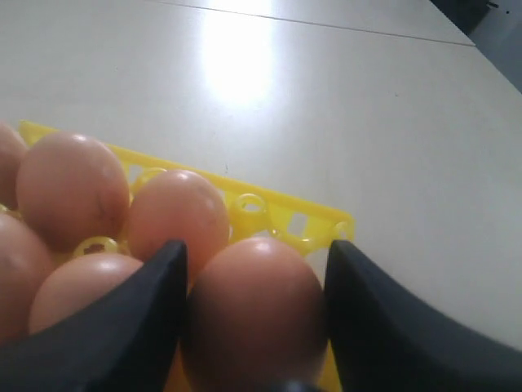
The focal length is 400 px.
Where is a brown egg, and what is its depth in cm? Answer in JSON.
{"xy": [256, 327], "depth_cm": 10.3}
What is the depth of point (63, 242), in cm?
14.6
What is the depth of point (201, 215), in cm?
14.3
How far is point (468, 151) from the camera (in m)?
0.341
